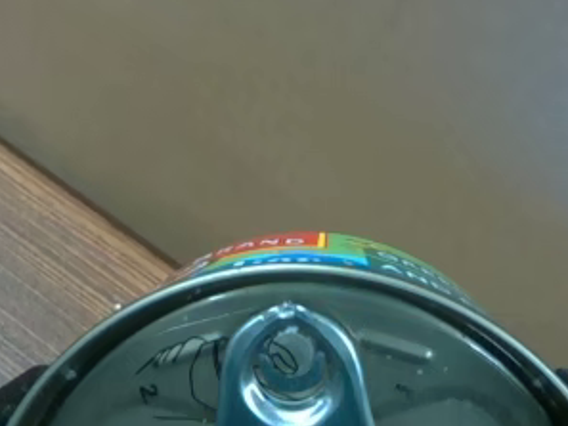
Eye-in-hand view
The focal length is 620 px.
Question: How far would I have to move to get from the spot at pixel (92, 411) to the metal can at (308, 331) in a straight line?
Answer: It comes to 29mm.

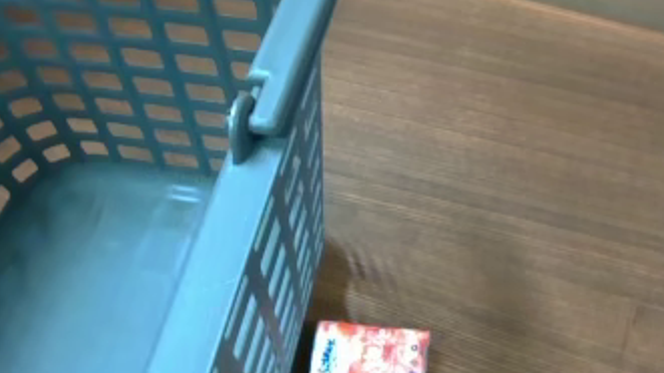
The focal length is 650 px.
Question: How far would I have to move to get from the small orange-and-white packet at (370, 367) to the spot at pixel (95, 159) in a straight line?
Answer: It comes to 258mm.

